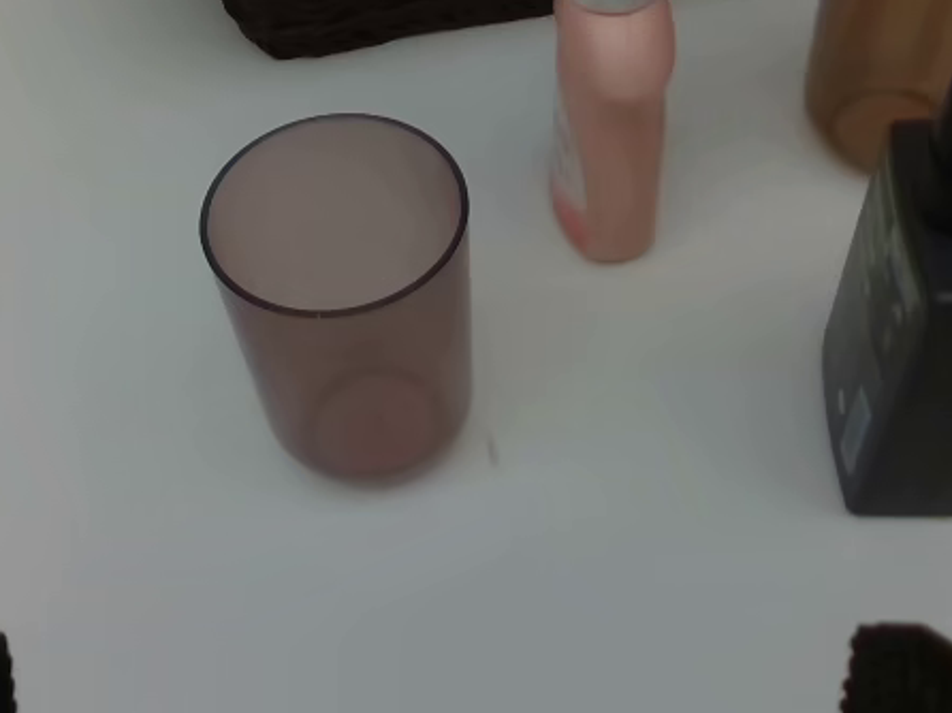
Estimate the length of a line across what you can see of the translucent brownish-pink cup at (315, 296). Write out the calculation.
Actual span ≈ 6.7 cm
Edge pixels: (223, 298), (469, 295)
Span in the image = sqrt((469 - 223)^2 + (298 - 295)^2) = 246 px
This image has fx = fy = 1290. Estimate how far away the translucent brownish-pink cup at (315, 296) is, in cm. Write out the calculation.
Depth = focal length * actual span / span in the image = 1290 * 6.7 / 246 = 35.1 cm
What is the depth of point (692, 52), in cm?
51.6
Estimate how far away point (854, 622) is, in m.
0.38
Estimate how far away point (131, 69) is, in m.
0.53
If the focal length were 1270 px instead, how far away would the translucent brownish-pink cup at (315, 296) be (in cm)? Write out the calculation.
Depth = focal length * actual span / span in the image = 1270 * 6.7 / 246 = 34.6 cm
